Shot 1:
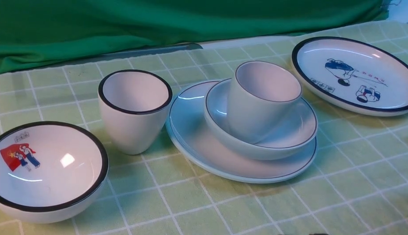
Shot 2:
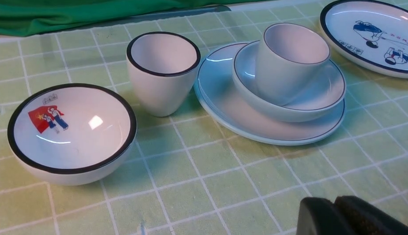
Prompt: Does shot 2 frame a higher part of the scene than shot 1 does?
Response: No.

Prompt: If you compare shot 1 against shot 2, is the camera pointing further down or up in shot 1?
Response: Up.

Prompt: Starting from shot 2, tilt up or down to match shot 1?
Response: Up.

